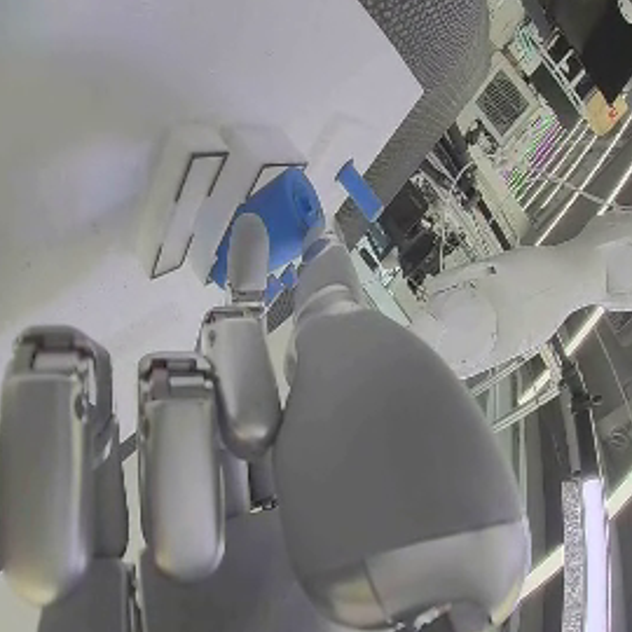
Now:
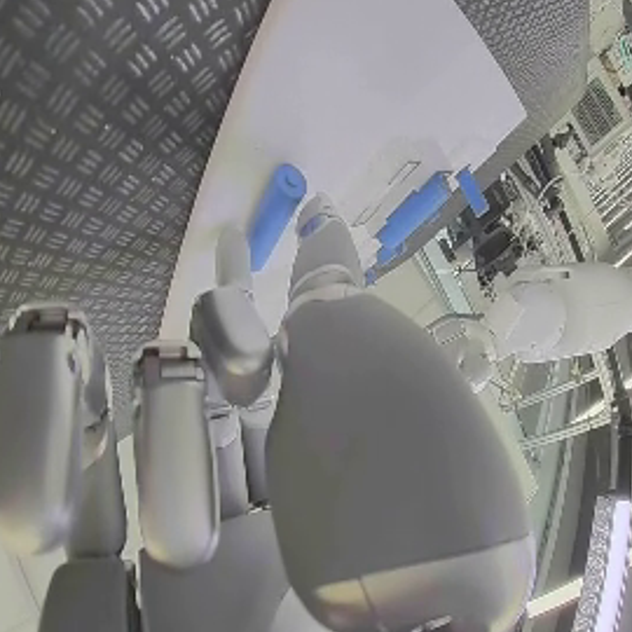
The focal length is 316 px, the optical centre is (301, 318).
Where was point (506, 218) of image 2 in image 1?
[427, 220]
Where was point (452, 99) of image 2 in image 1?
[275, 44]
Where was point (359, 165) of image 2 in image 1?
[122, 179]
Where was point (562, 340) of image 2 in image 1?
[498, 344]
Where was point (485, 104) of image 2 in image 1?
[349, 61]
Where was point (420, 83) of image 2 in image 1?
[175, 10]
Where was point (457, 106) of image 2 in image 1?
[292, 59]
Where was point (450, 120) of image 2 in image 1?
[288, 85]
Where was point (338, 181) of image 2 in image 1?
[94, 213]
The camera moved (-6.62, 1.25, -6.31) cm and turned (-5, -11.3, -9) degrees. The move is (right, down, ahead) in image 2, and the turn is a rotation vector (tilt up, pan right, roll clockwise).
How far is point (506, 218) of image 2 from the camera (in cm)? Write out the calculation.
Same point in image 1: (427, 220)
Lens distortion: too large to triangulate
Estimated depth ≈ 149.8 cm
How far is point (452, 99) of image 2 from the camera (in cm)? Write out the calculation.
Same point in image 1: (275, 44)
Lens distortion: too large to triangulate
Estimated depth ≈ 15.8 cm
